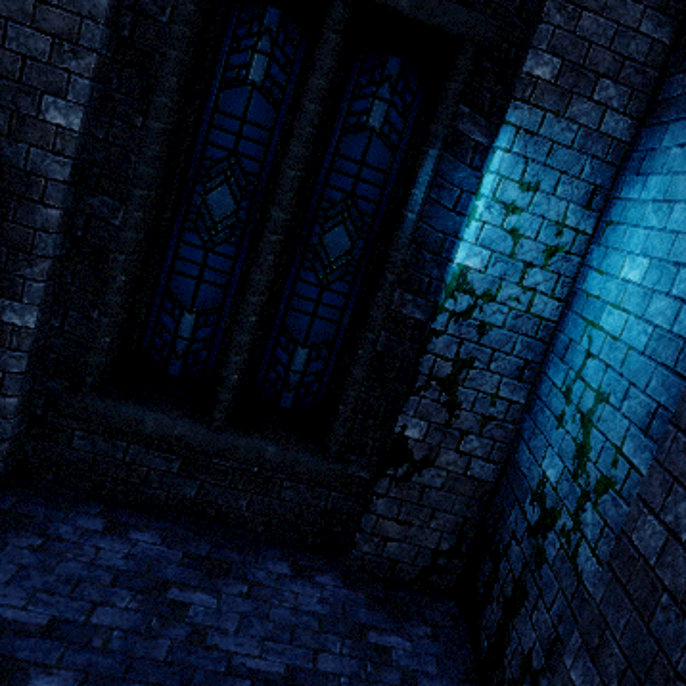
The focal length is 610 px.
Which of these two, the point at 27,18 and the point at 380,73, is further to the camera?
the point at 380,73

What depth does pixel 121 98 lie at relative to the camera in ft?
15.8

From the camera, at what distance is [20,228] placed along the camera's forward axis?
479 cm

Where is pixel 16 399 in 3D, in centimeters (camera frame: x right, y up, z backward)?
(-243, -43, -515)

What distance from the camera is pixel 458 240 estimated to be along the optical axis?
15.9 feet

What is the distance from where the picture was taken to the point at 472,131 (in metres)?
4.72

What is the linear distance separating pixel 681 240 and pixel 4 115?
458cm

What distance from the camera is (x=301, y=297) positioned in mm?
5479

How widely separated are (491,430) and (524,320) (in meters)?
0.97

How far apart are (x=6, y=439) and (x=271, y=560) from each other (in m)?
2.26

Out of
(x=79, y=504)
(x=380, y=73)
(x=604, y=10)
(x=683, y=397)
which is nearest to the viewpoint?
(x=683, y=397)

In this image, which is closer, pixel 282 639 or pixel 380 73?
pixel 282 639

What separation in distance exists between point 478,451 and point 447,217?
197 cm

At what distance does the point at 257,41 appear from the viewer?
196 inches

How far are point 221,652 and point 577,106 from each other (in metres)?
4.59

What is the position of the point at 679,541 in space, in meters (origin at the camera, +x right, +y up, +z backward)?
(1.36, -0.80, -2.30)

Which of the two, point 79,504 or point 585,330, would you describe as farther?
point 79,504

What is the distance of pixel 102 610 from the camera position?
4.36 metres

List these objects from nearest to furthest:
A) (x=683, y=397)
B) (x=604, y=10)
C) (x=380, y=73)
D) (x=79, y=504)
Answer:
(x=683, y=397) < (x=604, y=10) < (x=380, y=73) < (x=79, y=504)

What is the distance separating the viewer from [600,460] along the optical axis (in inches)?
145

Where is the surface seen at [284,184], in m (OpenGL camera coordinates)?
(-0.41, 1.21, -4.78)

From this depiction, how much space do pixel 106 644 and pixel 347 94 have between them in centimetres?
428

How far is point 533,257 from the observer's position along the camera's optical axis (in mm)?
4666
